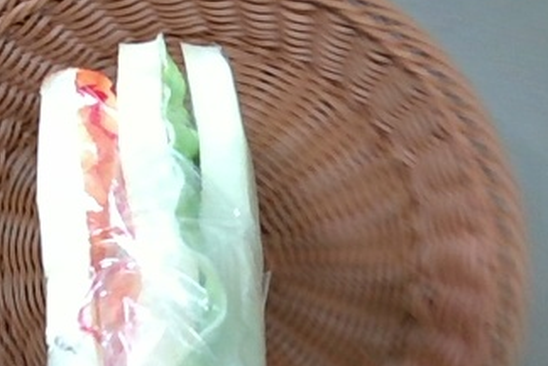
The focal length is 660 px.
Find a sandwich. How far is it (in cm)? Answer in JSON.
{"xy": [149, 317], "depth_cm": 11.9}
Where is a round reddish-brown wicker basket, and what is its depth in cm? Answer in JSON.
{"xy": [383, 249], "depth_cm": 31.8}
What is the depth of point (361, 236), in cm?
32.0
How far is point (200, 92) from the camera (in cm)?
16.1
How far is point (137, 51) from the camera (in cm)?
16.8
